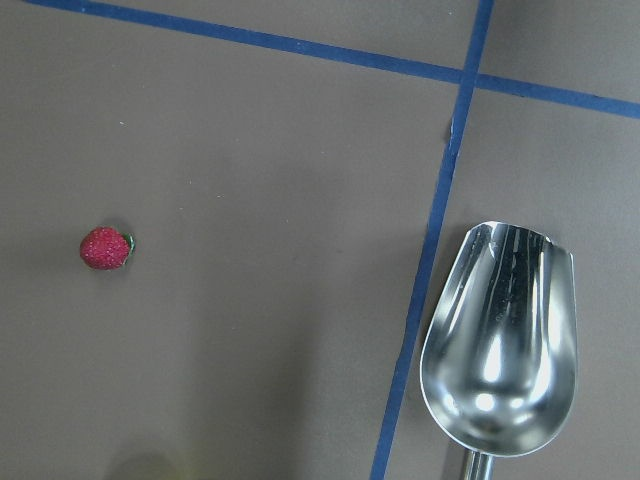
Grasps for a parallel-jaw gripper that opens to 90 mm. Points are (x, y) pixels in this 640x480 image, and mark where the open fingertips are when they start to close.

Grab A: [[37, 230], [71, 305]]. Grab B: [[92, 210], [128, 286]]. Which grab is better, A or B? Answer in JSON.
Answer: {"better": "B", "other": "misses"}

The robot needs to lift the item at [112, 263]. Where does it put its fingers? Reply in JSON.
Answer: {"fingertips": [[109, 212], [117, 281]]}

